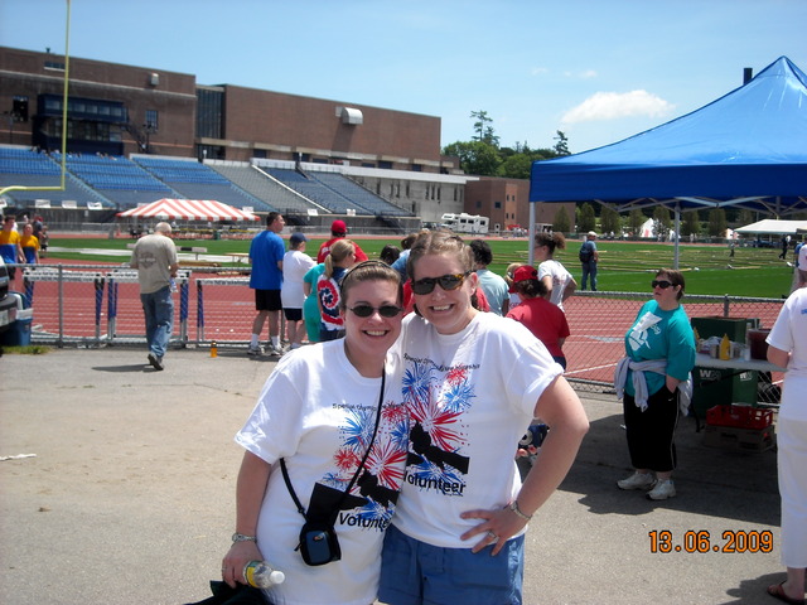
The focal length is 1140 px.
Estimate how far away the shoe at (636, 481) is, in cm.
768.0
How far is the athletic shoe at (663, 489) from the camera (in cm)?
760.0
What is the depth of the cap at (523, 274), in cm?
885.0
